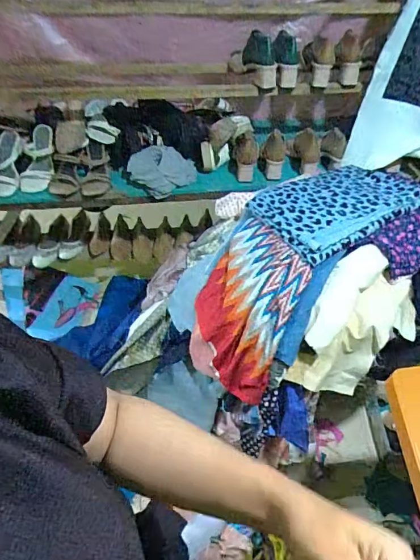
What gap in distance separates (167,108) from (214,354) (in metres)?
0.735

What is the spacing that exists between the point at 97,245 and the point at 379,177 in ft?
3.358

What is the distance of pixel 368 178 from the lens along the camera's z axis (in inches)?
42.68

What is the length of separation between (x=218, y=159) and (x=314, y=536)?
1.162 meters

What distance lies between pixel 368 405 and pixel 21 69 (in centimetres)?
154.7

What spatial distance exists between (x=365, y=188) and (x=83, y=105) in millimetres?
834

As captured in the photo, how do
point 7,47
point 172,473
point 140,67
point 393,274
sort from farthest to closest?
point 140,67
point 7,47
point 393,274
point 172,473

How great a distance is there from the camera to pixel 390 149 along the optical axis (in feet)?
4.231

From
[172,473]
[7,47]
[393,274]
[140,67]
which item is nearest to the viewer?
[172,473]

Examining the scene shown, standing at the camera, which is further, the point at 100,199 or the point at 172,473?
the point at 100,199

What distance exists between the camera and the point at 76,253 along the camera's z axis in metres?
1.520

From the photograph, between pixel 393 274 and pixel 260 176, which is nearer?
pixel 393 274

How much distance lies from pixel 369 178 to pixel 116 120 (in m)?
0.762

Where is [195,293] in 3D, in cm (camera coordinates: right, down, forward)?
(-4.0, 3.8, 111.9)

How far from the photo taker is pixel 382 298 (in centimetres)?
93.5

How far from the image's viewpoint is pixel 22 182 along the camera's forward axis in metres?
1.151

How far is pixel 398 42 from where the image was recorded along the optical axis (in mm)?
1082

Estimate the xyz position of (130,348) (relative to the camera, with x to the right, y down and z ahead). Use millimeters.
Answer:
(-235, 202, 1207)

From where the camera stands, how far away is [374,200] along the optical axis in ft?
3.248

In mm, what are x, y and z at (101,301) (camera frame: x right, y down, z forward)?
(-458, 92, 1723)

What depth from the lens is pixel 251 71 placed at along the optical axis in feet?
3.898

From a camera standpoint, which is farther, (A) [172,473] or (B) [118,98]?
(B) [118,98]

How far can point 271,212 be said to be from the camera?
3.352ft
